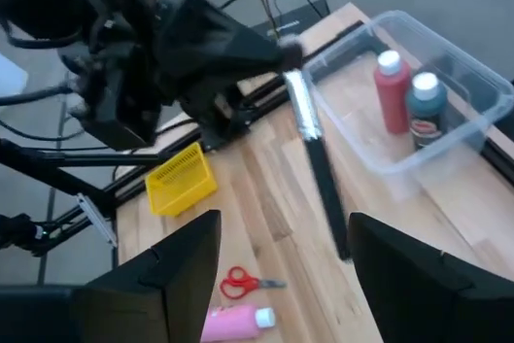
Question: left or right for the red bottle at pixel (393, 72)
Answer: right

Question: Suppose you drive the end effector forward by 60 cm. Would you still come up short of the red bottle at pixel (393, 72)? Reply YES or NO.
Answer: NO

